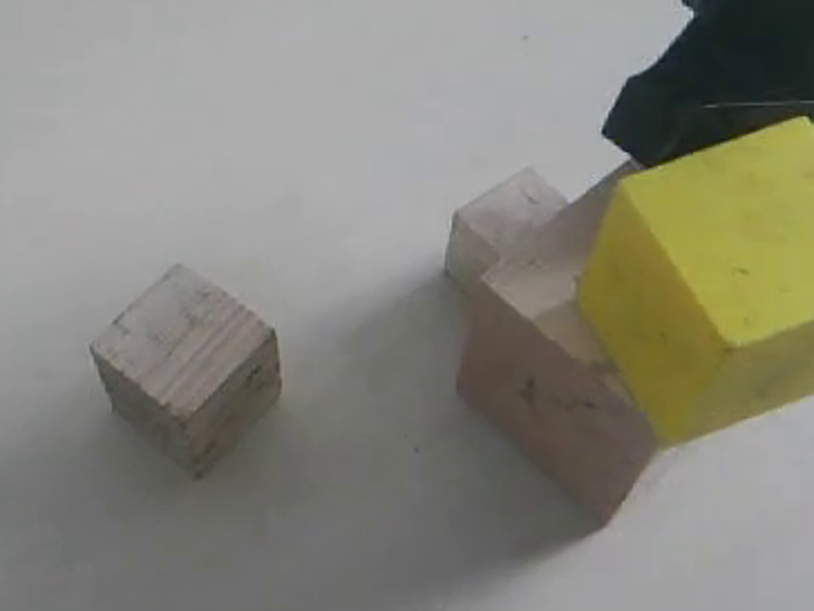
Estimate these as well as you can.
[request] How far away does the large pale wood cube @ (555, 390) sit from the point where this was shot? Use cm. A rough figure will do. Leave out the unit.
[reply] 38
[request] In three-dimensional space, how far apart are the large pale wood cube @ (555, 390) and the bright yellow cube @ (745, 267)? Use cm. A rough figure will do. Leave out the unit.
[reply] 10
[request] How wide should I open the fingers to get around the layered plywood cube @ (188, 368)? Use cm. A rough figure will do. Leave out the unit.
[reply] 7
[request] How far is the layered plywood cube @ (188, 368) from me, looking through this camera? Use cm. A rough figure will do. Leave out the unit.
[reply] 40
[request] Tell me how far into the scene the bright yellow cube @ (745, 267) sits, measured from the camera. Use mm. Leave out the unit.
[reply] 286
